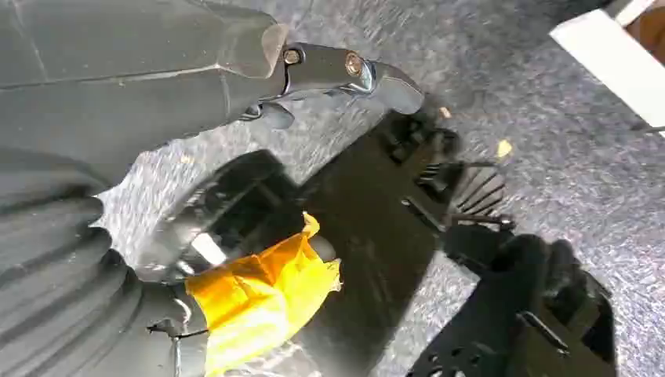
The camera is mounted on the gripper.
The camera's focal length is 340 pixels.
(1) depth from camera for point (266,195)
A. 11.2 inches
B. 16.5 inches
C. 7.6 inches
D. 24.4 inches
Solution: C.
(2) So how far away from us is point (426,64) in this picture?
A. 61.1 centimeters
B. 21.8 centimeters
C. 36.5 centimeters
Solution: A.
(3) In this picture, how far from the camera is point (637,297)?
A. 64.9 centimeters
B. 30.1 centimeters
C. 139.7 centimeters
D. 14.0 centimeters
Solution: A.
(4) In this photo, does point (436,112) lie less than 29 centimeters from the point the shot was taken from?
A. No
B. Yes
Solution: A.
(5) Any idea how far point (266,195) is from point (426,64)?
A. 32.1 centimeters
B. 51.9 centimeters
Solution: B.
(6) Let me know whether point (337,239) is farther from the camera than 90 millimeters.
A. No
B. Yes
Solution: B.
